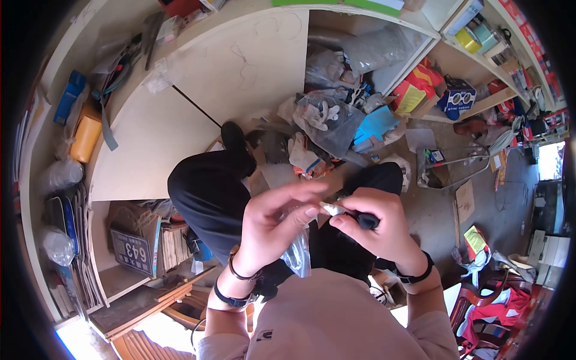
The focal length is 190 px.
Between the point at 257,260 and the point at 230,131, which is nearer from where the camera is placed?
the point at 257,260

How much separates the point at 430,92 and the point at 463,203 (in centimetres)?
111.6

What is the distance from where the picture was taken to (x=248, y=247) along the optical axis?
8.07 inches

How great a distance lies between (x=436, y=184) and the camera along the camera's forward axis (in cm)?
104.6

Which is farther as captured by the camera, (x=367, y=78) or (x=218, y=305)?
(x=367, y=78)

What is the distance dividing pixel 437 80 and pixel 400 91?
0.241 metres

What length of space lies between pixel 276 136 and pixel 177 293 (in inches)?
32.49

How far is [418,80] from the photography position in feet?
2.074

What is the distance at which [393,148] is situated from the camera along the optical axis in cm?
111.3

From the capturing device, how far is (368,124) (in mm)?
777

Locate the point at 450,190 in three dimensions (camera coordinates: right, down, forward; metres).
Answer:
(1.162, 0.075, 1.024)

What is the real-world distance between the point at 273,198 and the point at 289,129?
625mm

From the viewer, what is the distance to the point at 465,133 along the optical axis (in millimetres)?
1111

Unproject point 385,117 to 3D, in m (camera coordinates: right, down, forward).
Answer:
(0.429, -0.299, 0.770)

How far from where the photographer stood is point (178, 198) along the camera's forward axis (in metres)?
0.357

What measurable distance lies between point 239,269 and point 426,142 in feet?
4.514

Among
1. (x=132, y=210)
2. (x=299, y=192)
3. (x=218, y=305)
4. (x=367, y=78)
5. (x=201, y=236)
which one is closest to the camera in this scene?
(x=299, y=192)

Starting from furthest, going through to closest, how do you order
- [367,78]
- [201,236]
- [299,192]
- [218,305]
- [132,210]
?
[367,78] > [132,210] > [201,236] > [218,305] > [299,192]

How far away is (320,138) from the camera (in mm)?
728

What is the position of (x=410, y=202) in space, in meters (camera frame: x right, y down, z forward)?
(0.800, 0.158, 1.104)

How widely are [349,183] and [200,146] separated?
720 mm

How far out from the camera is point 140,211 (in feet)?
1.872

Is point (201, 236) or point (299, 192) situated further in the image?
point (201, 236)
